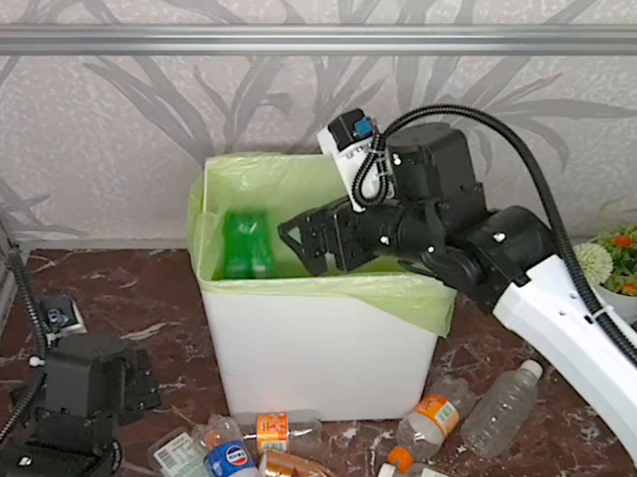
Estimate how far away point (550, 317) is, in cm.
53.8
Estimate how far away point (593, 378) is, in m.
0.540
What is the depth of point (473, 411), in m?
0.984
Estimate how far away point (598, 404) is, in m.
0.549
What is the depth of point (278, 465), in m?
0.898
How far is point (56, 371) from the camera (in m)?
0.580
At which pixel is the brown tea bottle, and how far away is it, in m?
(283, 471), 0.898 m
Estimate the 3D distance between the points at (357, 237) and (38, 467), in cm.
35.7
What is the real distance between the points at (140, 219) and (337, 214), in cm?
64.9
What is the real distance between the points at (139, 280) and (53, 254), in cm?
18.4
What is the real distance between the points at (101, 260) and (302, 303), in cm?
57.7
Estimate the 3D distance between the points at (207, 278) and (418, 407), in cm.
37.8
